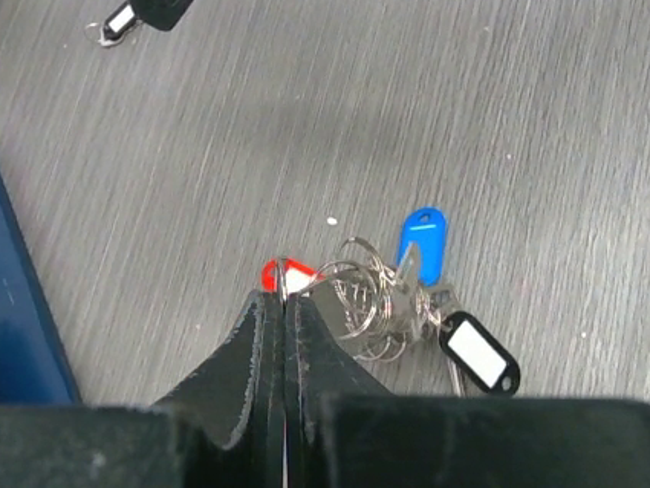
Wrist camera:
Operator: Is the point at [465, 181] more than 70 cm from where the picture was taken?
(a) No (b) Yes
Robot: (a) No
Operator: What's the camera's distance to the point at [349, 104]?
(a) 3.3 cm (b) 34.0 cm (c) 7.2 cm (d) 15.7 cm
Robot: (b) 34.0 cm
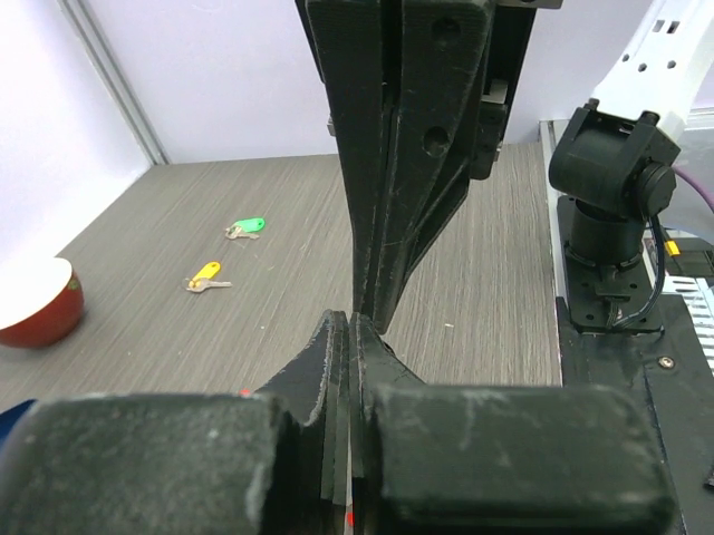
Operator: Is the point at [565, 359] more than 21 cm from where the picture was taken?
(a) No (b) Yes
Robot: (b) Yes
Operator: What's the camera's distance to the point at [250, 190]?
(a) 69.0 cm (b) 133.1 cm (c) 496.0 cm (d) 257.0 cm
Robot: (a) 69.0 cm
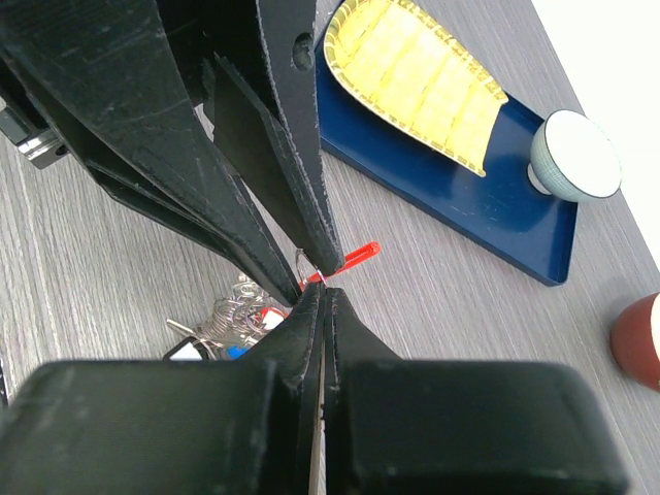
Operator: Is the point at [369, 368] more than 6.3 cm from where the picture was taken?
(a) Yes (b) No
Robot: (b) No
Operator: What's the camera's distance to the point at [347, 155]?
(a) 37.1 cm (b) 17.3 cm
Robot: (a) 37.1 cm
